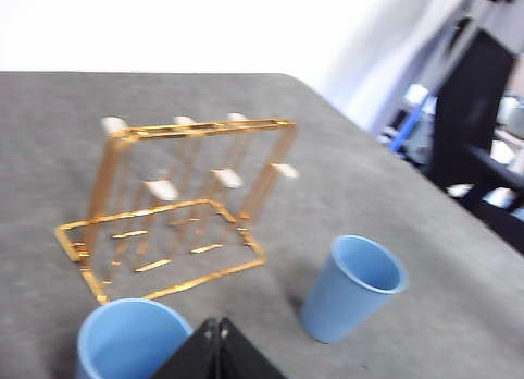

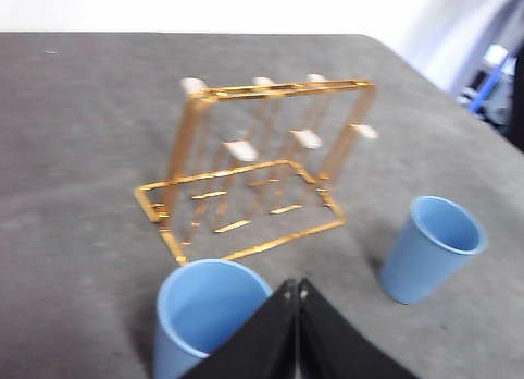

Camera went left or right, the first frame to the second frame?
left

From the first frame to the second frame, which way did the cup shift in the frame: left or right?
right

